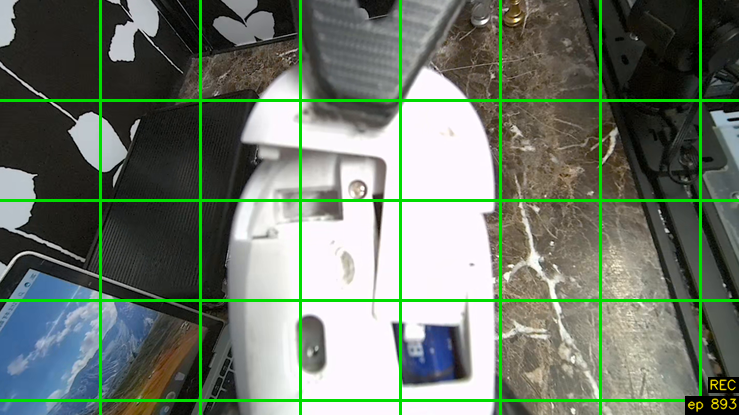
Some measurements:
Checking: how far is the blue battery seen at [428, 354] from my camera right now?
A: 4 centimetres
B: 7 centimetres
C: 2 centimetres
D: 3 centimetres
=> B
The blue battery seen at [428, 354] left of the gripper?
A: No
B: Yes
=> A
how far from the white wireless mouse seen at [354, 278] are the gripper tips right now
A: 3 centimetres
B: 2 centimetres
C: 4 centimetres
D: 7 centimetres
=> C
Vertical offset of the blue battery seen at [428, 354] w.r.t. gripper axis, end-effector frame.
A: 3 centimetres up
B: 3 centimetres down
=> A
